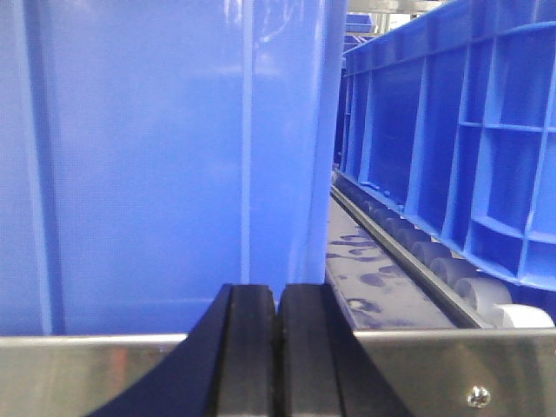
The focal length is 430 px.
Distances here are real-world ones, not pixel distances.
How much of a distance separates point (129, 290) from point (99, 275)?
15 mm

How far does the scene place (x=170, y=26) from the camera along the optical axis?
16.9 cm

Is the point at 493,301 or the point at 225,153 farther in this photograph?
the point at 493,301

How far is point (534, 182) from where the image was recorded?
0.743ft

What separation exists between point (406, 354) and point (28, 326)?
17.4 cm

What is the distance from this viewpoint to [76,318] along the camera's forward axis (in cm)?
19.8

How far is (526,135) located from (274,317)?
0.19m

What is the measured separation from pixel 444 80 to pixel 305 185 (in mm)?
157

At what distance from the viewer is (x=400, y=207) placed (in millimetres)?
347

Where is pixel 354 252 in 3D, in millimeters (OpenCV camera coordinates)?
(76, 55, 376)

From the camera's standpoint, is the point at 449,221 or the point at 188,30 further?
the point at 449,221

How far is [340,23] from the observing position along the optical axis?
0.18m

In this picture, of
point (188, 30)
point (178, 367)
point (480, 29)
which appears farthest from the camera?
point (480, 29)

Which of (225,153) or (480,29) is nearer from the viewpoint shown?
(225,153)

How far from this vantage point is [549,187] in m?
0.21

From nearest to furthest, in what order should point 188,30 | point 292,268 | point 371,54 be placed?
point 188,30
point 292,268
point 371,54

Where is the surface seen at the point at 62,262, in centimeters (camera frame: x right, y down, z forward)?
(-9.0, 3.2, 19.0)

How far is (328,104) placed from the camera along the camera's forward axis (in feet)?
0.62

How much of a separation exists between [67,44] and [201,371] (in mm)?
147

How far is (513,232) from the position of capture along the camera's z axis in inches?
8.44

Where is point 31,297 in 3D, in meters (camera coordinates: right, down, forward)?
(-0.106, 0.049, 0.195)

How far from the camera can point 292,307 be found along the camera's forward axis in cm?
9.3

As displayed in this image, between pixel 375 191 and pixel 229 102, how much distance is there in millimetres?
264
